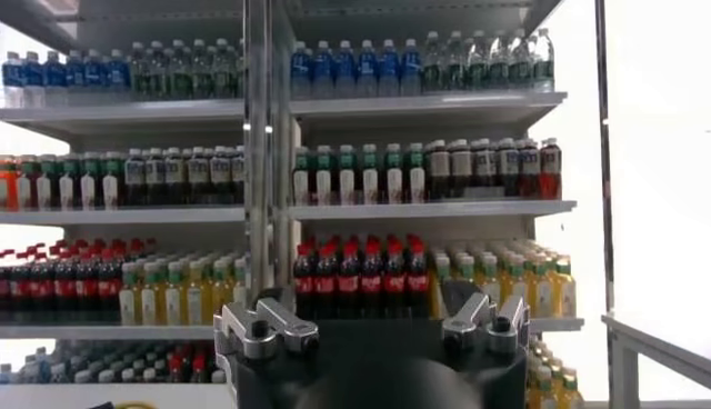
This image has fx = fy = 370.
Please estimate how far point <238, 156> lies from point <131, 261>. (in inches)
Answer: 20.1
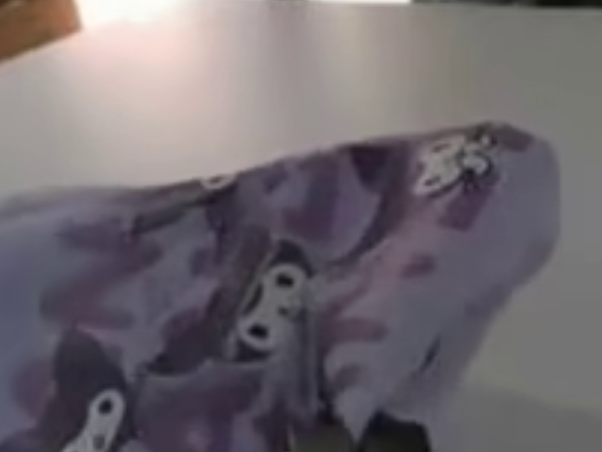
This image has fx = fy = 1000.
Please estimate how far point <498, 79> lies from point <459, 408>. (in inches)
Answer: 11.1
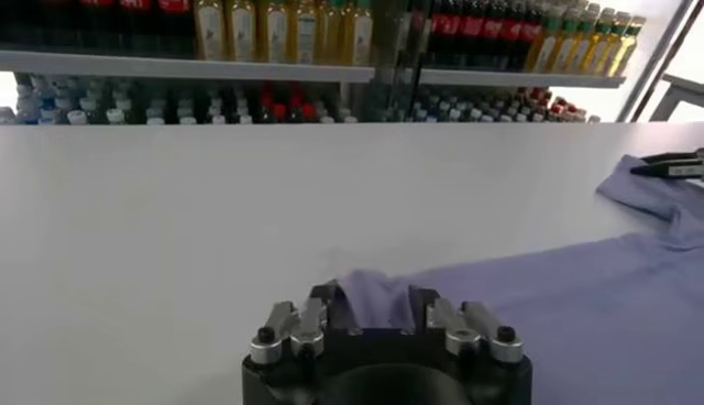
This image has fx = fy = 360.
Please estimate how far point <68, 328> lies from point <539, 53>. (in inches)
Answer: 52.4
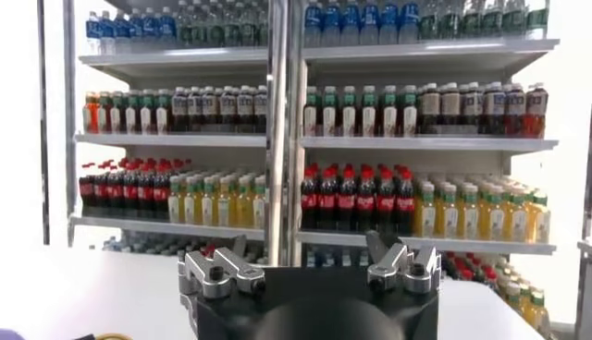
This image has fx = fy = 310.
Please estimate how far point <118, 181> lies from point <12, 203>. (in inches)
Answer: 56.7
